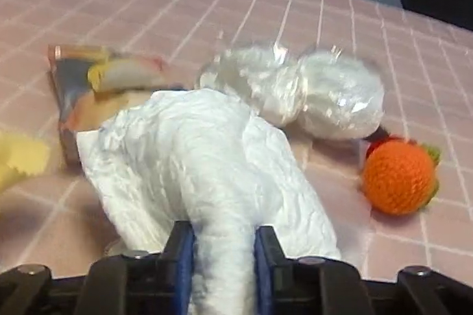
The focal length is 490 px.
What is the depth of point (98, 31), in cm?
41.2
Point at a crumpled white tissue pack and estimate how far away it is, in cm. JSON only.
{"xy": [208, 164], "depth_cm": 14.1}
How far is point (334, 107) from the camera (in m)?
0.289
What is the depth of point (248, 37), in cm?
45.4
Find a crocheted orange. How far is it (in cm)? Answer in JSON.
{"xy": [400, 177], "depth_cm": 25.1}
